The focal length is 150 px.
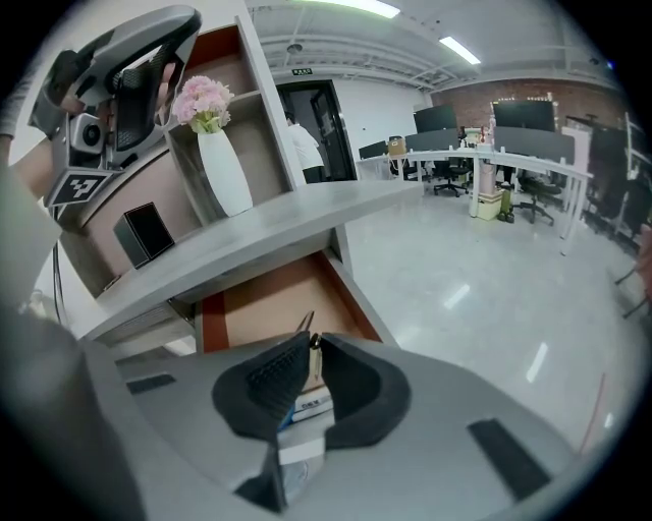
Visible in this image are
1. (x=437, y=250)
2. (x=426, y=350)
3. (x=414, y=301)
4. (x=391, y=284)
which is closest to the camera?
(x=426, y=350)

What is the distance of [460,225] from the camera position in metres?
1.312

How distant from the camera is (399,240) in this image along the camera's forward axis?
1.361m

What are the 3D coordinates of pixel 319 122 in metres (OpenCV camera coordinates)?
(-0.058, -3.087, 2.750)

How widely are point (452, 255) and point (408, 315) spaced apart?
2.315 feet

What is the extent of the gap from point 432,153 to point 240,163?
2248mm

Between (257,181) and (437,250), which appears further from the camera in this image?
(437,250)

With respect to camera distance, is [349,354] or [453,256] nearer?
[349,354]

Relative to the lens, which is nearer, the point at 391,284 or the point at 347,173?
the point at 391,284

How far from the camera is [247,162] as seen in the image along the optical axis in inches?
16.00

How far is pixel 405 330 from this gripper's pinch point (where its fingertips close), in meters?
0.781

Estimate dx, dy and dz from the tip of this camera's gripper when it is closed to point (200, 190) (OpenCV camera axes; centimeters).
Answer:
(-33.9, -25.1, 24.0)

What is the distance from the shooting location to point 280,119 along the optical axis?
365 mm

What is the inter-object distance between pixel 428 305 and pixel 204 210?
1074 millimetres

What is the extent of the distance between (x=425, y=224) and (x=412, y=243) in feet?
1.582

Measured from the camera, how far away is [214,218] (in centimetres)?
39.9

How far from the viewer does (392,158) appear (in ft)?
6.855

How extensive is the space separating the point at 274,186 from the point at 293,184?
0.442 ft

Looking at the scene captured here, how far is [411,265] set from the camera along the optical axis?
1.050 meters

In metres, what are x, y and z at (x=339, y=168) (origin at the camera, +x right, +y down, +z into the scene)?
(0.413, -2.145, 3.250)

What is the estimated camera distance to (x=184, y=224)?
40.5cm

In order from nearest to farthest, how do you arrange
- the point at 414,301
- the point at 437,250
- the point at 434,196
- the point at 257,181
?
the point at 257,181 → the point at 414,301 → the point at 437,250 → the point at 434,196

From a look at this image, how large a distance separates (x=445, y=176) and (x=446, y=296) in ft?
9.224

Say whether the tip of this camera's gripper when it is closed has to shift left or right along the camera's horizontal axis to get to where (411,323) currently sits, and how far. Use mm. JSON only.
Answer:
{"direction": "right", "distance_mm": 471}

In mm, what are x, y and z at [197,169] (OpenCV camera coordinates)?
(-375, -273, 344)

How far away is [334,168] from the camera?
11.034 feet

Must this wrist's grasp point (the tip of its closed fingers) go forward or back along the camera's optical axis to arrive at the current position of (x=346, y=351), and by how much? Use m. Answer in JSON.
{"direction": "back", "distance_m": 0.029}
